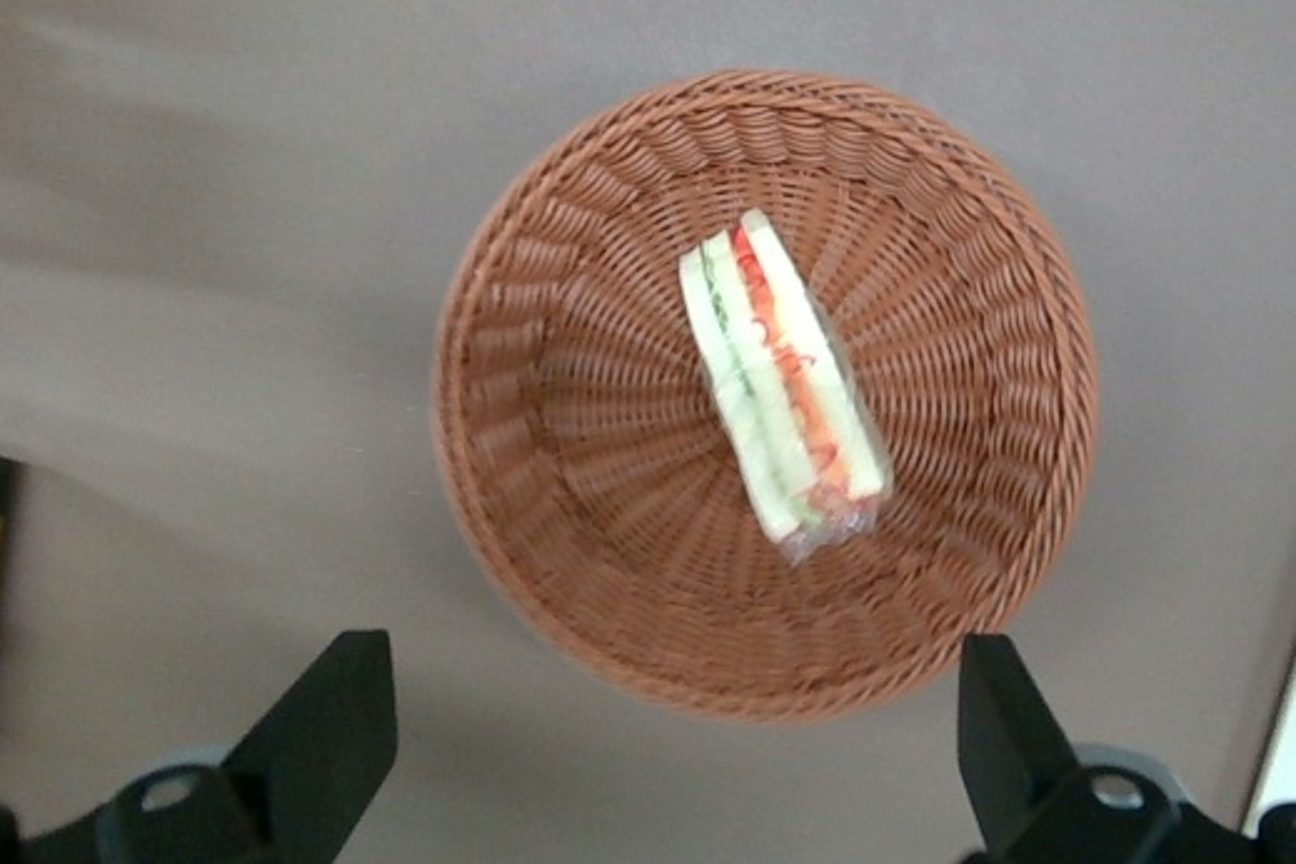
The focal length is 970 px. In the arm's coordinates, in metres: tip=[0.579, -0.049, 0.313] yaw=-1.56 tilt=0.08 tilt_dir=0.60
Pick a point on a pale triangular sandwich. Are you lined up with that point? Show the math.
Pale triangular sandwich: at (777, 380)
Spot straight below the gripper: (747, 416)
Offset right in the picture ≈ 0.012 m
Offset up in the picture ≈ 0.013 m
Picture right, in the arm's axes = (cos(yaw), sin(yaw)) = (cos(-1.56), sin(-1.56)) = (0.011, -1.000)
Picture up, in the arm's axes = (-sin(yaw), cos(yaw)) = (1.000, 0.011)
Move = offset right × picture right + offset up × picture up = 0.012 × (0.011, -1.000) + 0.013 × (1.000, 0.011) = (0.013, -0.012) m
New position = tip + move = (0.579, -0.049) + (0.013, -0.012) = (0.592, -0.061) m
Distance to move = √(0.013² + (-0.012)²) = 0.018 m
Lined up (within 0.02 m)? 0.018 < 0.02, so yes
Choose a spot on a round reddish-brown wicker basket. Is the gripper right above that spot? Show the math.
Round reddish-brown wicker basket: at (553, 503)
Spot straight below the gripper: (747, 416)
Offset right in the picture ≈ -0.099 m
Offset up in the picture ≈ -0.058 m
Picture right, in the arm's axes = (cos(yaw), sin(yaw)) = (cos(-1.56), sin(-1.56)) = (0.011, -1.000)
Picture up, in the arm's axes = (-sin(yaw), cos(yaw)) = (1.000, 0.011)
Move = offset right × picture right + offset up × picture up = -0.099 × (0.011, -1.000) + (-0.058) × (1.000, 0.011) = (-0.059, 0.098) m
New position = tip + move = (0.579, -0.049) + (-0.059, 0.098) = (0.520, 0.049) m
Distance to move = √((-0.059)² + 0.098²) = 0.114 m
Lined up (within 0.02 m)? 0.114 ≥ 0.02, so no
